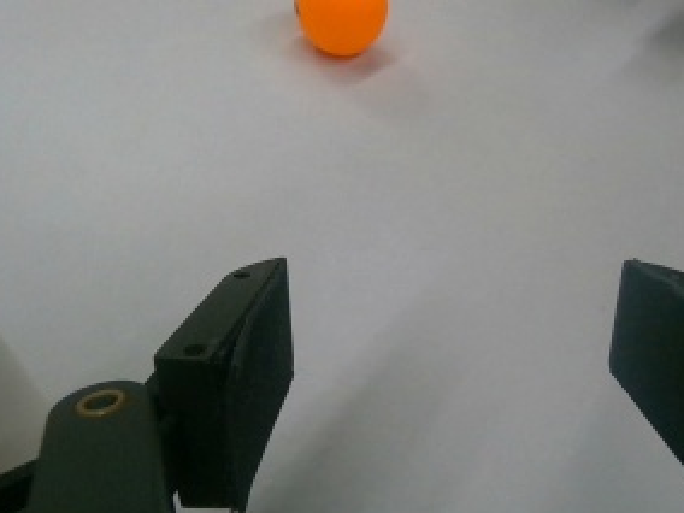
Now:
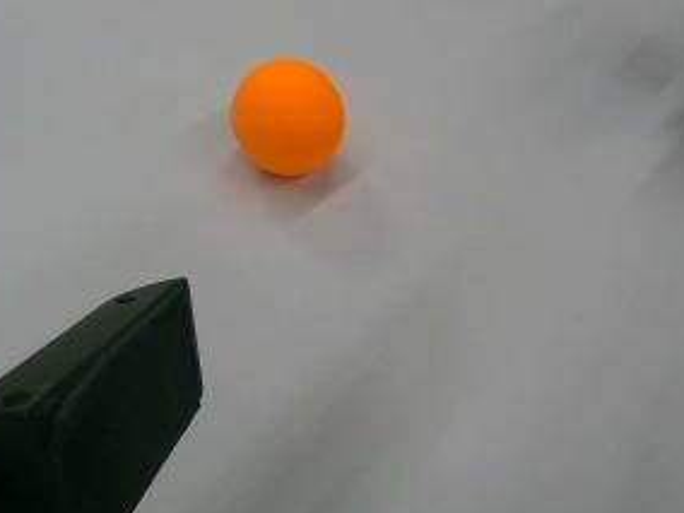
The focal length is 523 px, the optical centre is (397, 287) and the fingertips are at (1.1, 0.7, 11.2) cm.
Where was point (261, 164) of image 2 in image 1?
[321, 41]
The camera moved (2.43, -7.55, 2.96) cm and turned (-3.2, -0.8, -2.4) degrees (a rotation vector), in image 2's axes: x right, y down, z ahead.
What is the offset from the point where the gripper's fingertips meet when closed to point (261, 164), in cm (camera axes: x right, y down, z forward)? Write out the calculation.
Same point in image 1: (321, 41)
Lens distortion: small
Corrected for the turn = (321, 41) rotated by (3.2, 0.8, 2.4) degrees = (338, 2)
Parallax in y = 2 - 164 = -162 px
Pixels from centre = 2 - 287 = -285 px
Depth = (focal length · move down - pixels from centre · move ahead) / parallax = (523 · (-7.55) - (-285) · 2.96) / (-162) = (-3948.65 - (-843.6)) / (-162) = -3105.05 / (-162) = 19.2 cm
Right of the camera = (x - centre x) · depth / focal length = (261 - 397) · 19.2 / 523 = -5.0 cm
Down from the camera = (y - centre y) · depth / focal length = (164 - 287) · 19.2 / 523 = -4.5 cm
From the fingertips = (right, down, depth) - fingertips = (-5.0, -4.5, 19.2) - (1.1, 0.7, 11.2) = (-6.1, -5.2, 8.0) cm
Between the fingers? no
